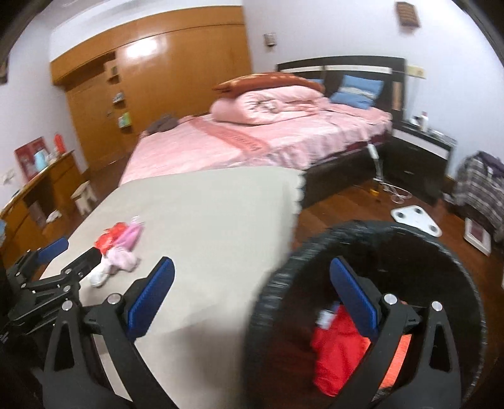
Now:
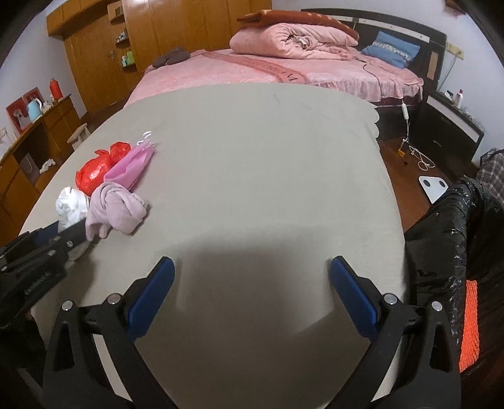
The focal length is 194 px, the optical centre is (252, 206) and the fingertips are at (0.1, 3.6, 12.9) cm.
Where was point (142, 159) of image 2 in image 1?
[135, 232]
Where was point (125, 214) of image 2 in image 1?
[126, 262]
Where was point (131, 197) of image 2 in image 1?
[129, 254]
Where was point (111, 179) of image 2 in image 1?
[116, 245]
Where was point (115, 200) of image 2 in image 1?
[120, 255]
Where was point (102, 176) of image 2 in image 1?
[111, 245]
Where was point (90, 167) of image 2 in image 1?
[102, 240]
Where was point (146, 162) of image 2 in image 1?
[138, 234]
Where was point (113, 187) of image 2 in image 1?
[118, 249]
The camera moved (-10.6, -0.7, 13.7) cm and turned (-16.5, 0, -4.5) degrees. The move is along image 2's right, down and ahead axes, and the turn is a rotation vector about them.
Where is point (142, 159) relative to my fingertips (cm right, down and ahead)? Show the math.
In image 1: (135, 232)
Lens distortion: too large to triangulate
Depth ≈ 17.8 cm
Right of the camera ≈ -11.7 cm
Down from the camera ≈ -5.0 cm
From the fingertips = (right, down, depth) − fingertips = (-11.7, -5.0, 17.8) − (0.1, 3.6, 12.9) = (-11.8, -8.6, 4.9) cm
Between the fingers? no
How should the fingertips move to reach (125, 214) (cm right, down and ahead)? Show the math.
In image 1: (126, 262)
Lens distortion: too large to triangulate
Depth ≈ 12.7 cm
Right of the camera ≈ -9.9 cm
Down from the camera ≈ 0.6 cm
From the fingertips = (right, down, depth) − fingertips = (-9.9, 0.6, 12.7) − (0.1, 3.6, 12.9) = (-10.0, -3.0, -0.2) cm
Between the fingers? no
